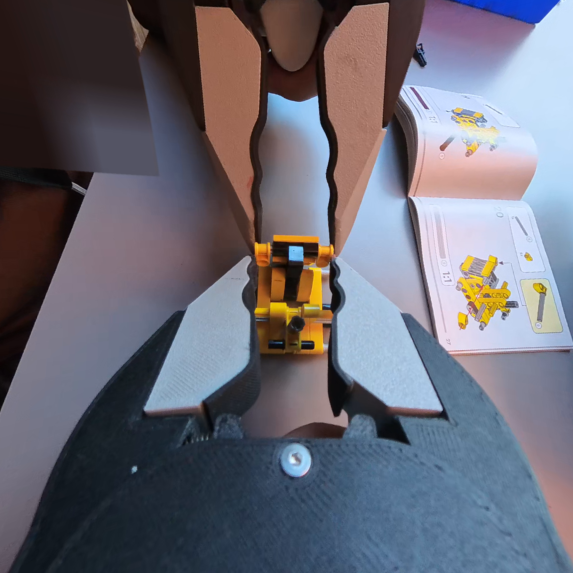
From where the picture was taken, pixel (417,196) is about 20.0 cm away.
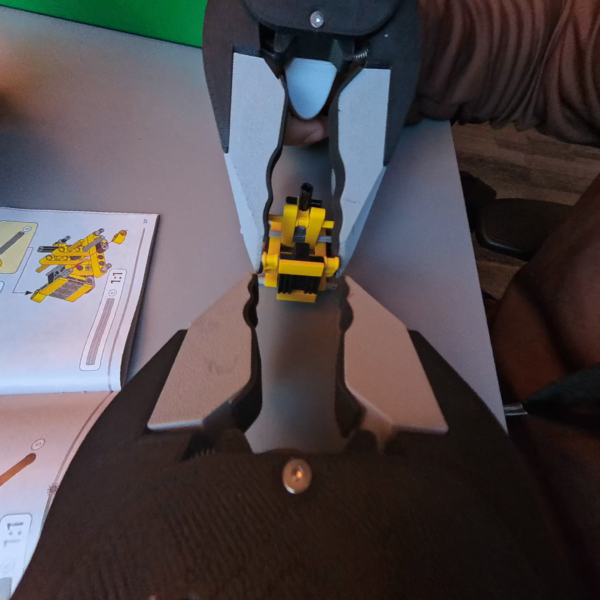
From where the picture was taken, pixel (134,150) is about 20.2 cm away.
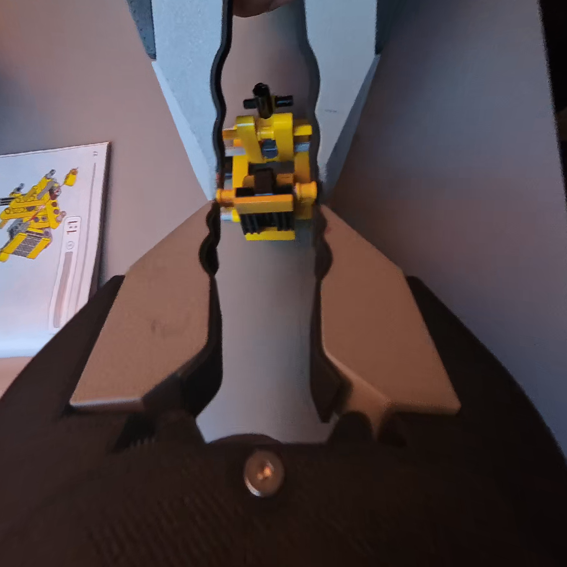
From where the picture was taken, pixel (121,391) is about 6.7 cm away.
